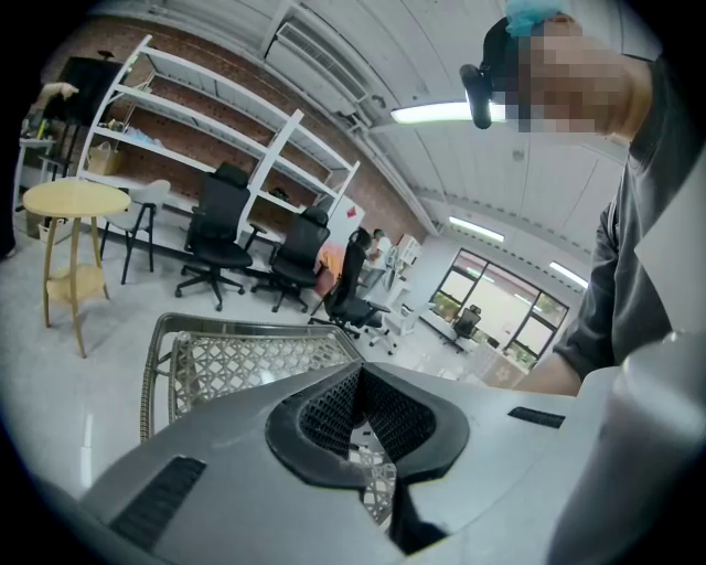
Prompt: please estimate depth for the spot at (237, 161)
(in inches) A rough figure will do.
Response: Estimated at 61 inches.

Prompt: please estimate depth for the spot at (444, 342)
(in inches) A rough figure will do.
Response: Estimated at 151 inches.

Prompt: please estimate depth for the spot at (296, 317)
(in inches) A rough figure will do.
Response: Estimated at 67 inches.

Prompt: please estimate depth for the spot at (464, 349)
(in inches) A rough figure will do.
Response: Estimated at 152 inches.

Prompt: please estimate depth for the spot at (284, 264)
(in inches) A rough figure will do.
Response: Estimated at 66 inches.

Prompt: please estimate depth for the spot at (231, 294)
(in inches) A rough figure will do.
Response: Estimated at 55 inches.

